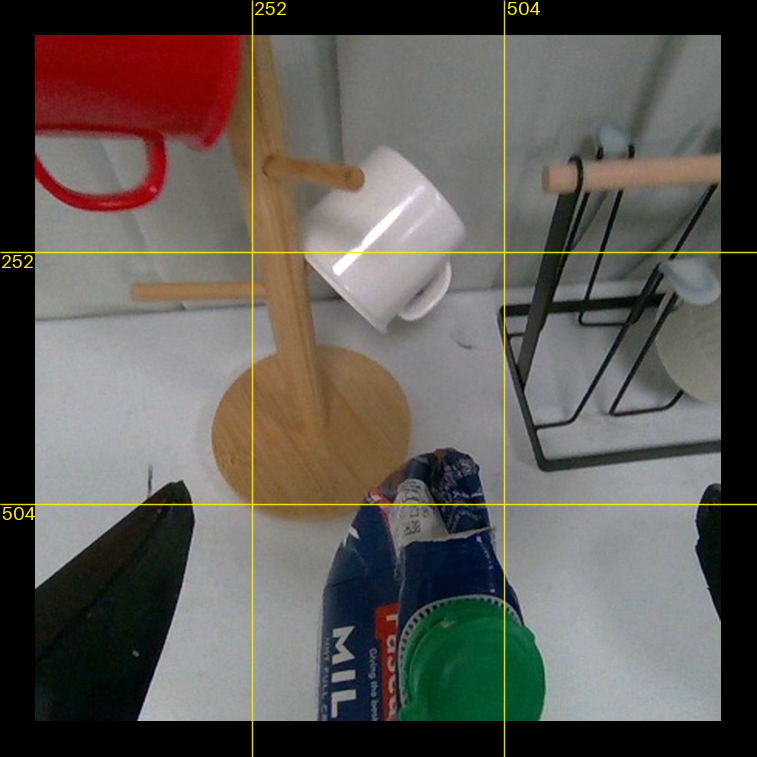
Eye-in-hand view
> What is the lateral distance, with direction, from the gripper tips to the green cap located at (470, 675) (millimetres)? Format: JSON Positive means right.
{"right_mm": 10}
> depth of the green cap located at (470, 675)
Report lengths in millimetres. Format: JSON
{"estimate_mm": 127}
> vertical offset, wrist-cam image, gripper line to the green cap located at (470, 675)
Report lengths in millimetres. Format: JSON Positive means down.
{"down_mm": 50}
